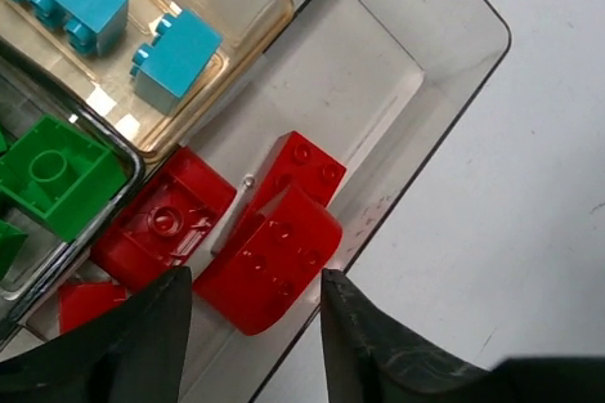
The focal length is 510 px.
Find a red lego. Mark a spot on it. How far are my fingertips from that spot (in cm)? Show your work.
Where the fingertips would meet: pixel (254, 279), depth ≈ 14.9 cm
Red lego: pixel (283, 243), depth ≈ 19.8 cm
Ahead = object depth - fingertip depth = 19.8 - 14.9 = 4.9 cm
Right of the fingertips ≈ 1.0 cm
Down from the fingertips ≈ -0.8 cm
Total distance = √(ahead² + right² + down²) = √(4.9² + 1.0² + (-0.8)²) = 5.1 cm
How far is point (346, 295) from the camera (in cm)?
11.8
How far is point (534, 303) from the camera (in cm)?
29.3
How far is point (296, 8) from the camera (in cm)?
18.3
